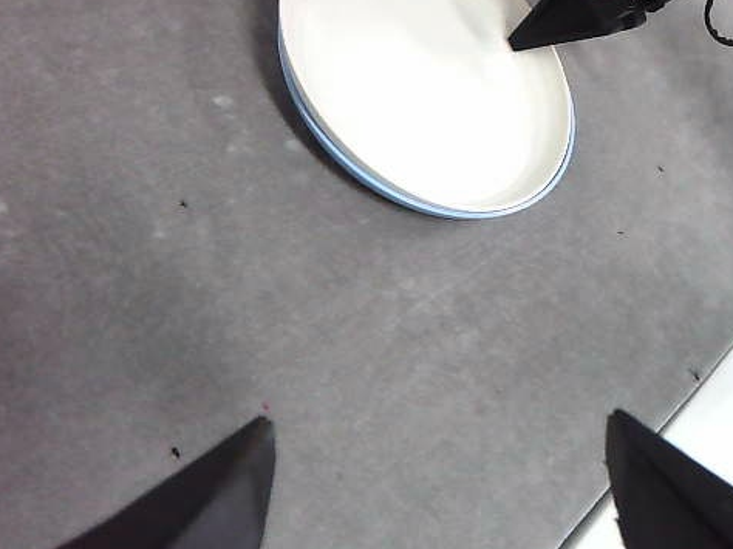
whats the distance to the white plate located at (409, 82) from the gripper fingers
=> 0.358 metres
